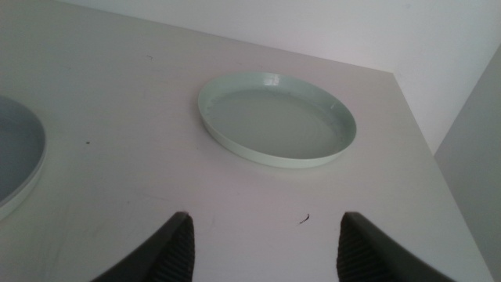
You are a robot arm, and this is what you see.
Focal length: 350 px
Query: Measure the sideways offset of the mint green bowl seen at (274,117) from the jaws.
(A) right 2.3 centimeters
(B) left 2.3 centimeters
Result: A
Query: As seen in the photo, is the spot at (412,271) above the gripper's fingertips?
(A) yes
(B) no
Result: B
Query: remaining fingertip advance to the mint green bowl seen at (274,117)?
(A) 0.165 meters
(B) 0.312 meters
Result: B
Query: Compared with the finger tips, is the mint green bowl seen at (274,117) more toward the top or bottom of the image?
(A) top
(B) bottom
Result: A
